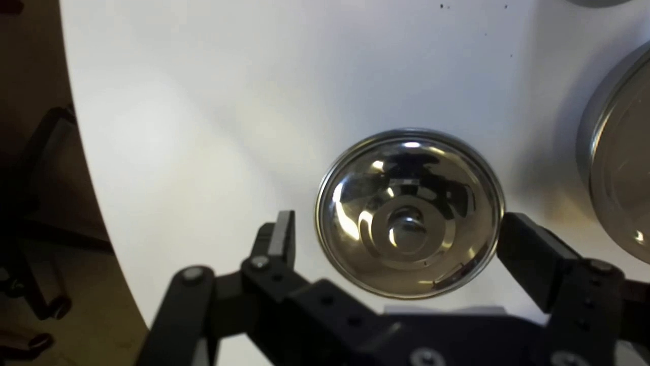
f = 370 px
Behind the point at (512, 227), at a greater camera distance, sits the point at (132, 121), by 50 mm.
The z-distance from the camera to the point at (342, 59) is 171 mm.
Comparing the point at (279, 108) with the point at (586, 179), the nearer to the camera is the point at (586, 179).
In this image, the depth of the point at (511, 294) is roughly 196 mm.
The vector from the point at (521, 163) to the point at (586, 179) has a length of 29 mm.
